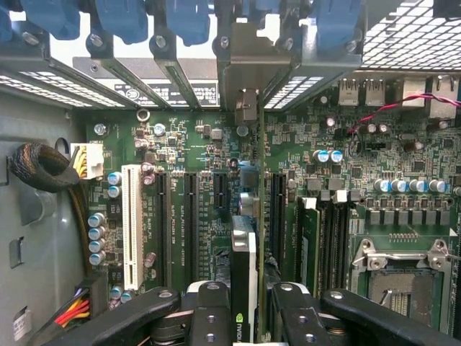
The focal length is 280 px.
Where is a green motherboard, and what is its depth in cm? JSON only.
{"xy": [180, 143], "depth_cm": 20.1}
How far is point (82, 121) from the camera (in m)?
0.197
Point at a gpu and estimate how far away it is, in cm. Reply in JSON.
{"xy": [244, 277], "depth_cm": 12.7}
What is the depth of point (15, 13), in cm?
8.6
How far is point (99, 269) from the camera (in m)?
0.203
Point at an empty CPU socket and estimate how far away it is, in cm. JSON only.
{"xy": [403, 277], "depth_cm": 21.0}
